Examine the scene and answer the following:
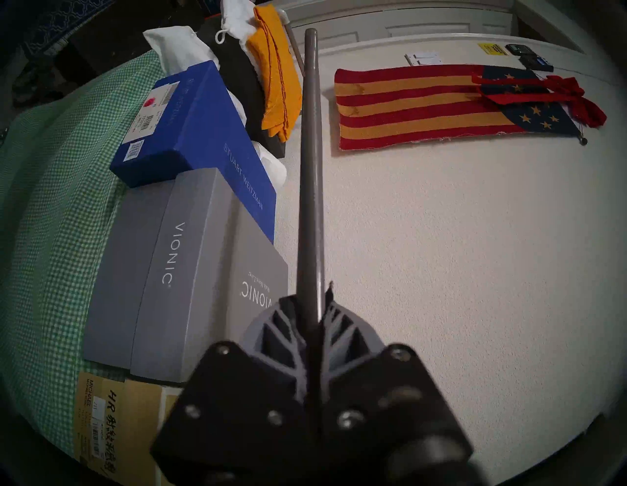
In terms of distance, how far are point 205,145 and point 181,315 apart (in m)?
0.18

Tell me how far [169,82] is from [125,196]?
0.510ft

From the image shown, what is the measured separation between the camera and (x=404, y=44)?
0.81 m

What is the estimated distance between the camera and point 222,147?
29.0cm

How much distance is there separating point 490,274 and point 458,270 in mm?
61

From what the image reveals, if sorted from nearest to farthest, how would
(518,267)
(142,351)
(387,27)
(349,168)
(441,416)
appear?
(441,416) < (142,351) < (518,267) < (349,168) < (387,27)

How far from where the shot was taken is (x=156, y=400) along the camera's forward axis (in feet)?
0.44

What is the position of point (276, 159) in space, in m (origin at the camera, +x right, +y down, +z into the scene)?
(-0.078, -0.182, 0.544)

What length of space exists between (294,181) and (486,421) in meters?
0.64

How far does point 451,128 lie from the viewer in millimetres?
572

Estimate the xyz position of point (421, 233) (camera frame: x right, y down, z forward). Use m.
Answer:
(0.230, -0.010, 0.480)

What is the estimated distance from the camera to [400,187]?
0.54m

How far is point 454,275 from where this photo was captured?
428 mm

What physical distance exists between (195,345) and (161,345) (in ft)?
0.07

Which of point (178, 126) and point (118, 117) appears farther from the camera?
point (118, 117)

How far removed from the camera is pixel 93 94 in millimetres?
416

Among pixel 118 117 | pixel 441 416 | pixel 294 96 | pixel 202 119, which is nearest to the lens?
pixel 441 416

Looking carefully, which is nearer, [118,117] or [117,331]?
[117,331]

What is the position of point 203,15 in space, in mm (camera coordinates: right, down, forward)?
(-738, -1533, 1336)

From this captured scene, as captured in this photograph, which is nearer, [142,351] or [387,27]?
[142,351]

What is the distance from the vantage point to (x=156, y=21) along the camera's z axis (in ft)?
3.24

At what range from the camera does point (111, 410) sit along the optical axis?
0.446ft

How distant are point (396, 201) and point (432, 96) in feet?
1.26
